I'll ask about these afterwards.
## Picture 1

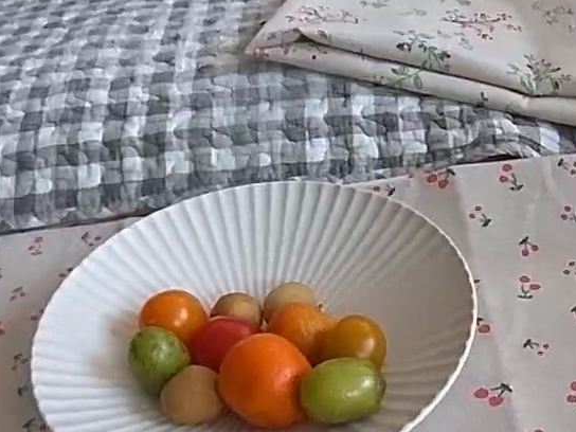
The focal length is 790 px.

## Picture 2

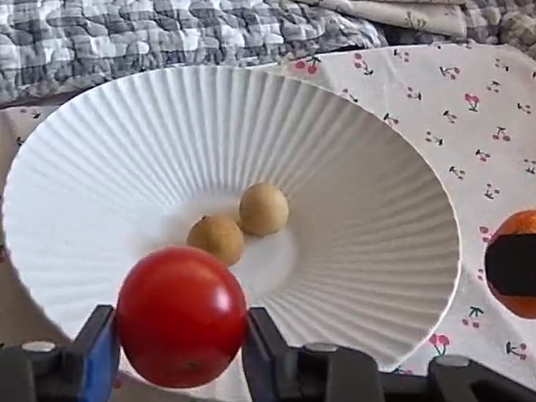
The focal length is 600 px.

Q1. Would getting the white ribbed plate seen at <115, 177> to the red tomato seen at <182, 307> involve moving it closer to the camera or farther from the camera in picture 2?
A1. closer

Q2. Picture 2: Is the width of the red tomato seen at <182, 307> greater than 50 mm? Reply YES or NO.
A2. NO

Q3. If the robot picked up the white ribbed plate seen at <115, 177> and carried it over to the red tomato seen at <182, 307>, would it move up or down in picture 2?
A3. down

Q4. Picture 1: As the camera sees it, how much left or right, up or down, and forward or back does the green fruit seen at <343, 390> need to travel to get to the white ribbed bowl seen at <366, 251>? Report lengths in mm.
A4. 27 mm to the right, 65 mm up, 91 mm forward

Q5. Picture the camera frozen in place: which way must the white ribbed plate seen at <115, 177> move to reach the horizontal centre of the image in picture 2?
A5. right

